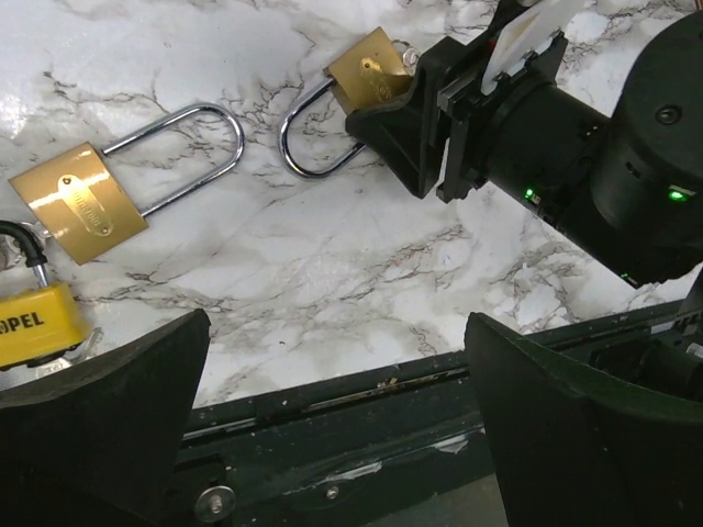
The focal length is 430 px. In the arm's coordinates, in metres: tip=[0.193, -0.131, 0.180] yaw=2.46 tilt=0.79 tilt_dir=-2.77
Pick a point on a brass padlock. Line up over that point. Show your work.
Brass padlock: pixel (84, 209)
Spot straight below the gripper: (238, 251)
Error right in the picture ≈ -0.087 m
Error up in the picture ≈ 0.034 m
Picture right, in the arm's axes = (cos(yaw), sin(yaw)) = (cos(2.46), sin(2.46)) = (-0.777, 0.630)
Picture up, in the arm's axes = (-sin(yaw), cos(yaw)) = (-0.630, -0.777)
Move = error right · picture right + error up · picture up = -0.087 · (-0.777, 0.630) + 0.034 · (-0.630, -0.777) = (0.046, -0.081) m
New position = tip + move = (0.193, -0.131) + (0.046, -0.081) = (0.239, -0.212) m
Distance to move = √(0.046² + (-0.081)²) = 0.093 m
Already lined up (within 0.02 m)? 0.093 ≥ 0.02, so no
